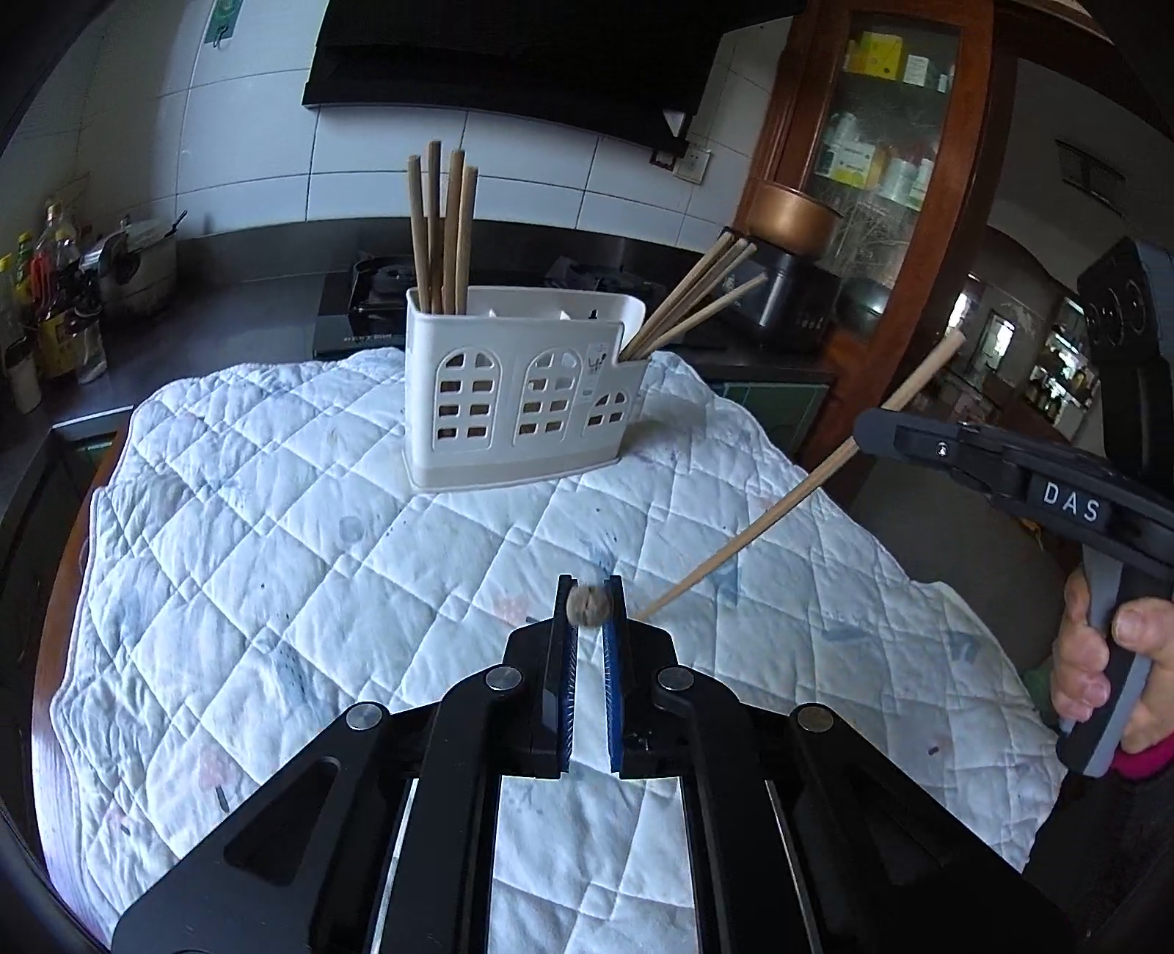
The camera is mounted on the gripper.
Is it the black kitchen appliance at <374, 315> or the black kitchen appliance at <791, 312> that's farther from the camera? the black kitchen appliance at <791, 312>
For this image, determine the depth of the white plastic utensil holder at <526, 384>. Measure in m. 0.310 meters
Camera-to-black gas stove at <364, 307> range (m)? 0.627 meters
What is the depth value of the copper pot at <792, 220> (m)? 0.817 meters
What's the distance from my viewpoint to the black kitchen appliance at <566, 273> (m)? 0.894 meters
